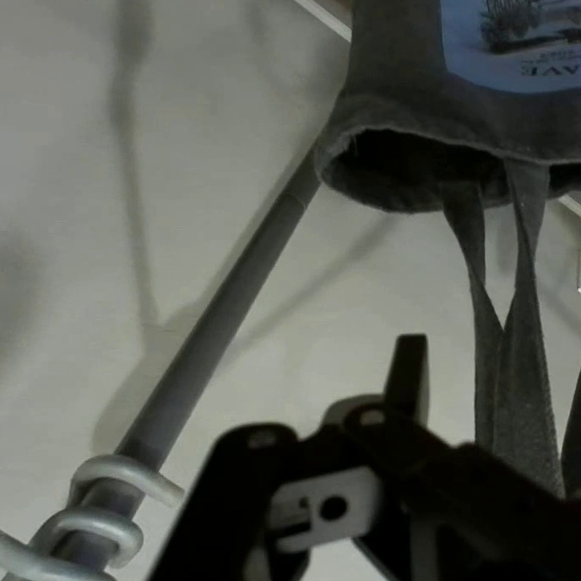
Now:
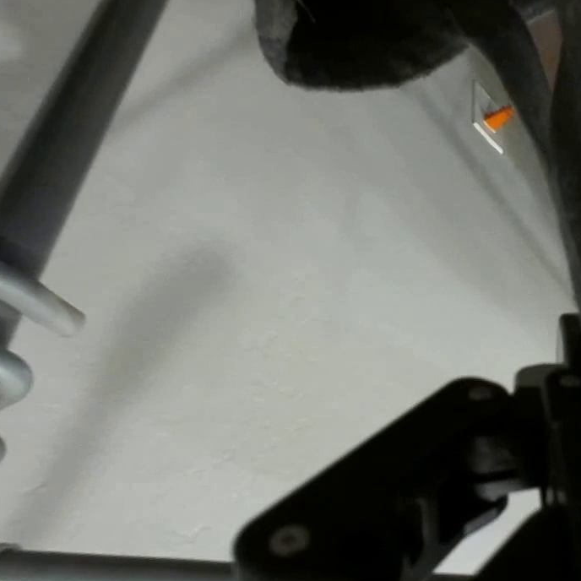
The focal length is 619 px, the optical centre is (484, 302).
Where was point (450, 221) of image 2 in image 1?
hidden
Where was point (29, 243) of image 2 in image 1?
[156, 443]
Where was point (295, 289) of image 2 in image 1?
hidden
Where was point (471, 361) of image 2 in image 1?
hidden
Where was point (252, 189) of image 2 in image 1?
[359, 374]
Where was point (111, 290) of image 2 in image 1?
hidden
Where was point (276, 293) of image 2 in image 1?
hidden
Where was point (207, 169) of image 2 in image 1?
[323, 362]
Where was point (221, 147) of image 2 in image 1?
[336, 343]
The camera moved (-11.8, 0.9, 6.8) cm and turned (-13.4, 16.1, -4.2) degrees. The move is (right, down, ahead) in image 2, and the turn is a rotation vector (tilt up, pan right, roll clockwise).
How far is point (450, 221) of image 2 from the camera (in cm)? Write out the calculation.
In image 1: hidden, so can't triangulate
Depth by eye ≈ 84.9 cm
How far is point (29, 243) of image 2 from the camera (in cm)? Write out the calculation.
In image 1: (156, 443)
Lens distortion: small
Corrected for the turn = (156, 443) rotated by (13.4, -16.1, 4.2) degrees = (-108, 273)
Shift in x = -108 - 29 = -137 px
Pixels from centre = -108 - 484 = -592 px
Depth = (focal length * move right - pixels from centre * move ahead) / shift = (619 * (-11.8) - (-592) * 6.8) / (-137) = (-7304.2 - (-4025.6)) / (-137) = -3278.6 / (-137) = 23.9 cm
